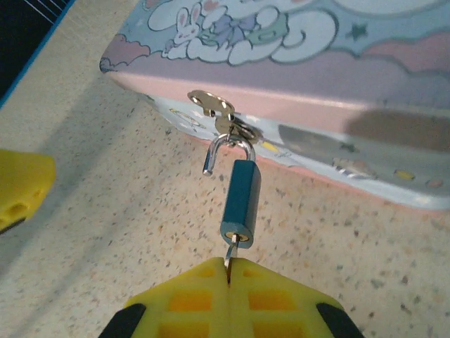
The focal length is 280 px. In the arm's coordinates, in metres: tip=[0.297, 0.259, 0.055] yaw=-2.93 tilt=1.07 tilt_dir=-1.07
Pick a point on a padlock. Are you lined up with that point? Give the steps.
Padlock: pixel (242, 197)
Where the gripper would land if lowered vertically: (276, 290)
Gap right in the picture: about 0.011 m, ignoring height (the point only appears left of the landing spot because of the viewpoint)
Gap up in the picture: about 0.022 m
Picture right, in the arm's axes = (cos(yaw), sin(yaw)) = (cos(-2.93), sin(-2.93)) = (-0.978, -0.210)
Picture up, in the arm's axes = (-sin(yaw), cos(yaw)) = (0.210, -0.978)
Move = gap right * picture right + gap up * picture up = 0.011 * (-0.978, -0.210) + 0.022 * (0.210, -0.978) = (-0.006, -0.024) m
Goal = tip + move = (0.297, 0.259) + (-0.006, -0.024) = (0.291, 0.235) m
Length of the move = sqrt((-0.006)^2 + (-0.024)^2) = 0.025 m
Lined up (within 0.02 m)? 0.025 >= 0.02, so no
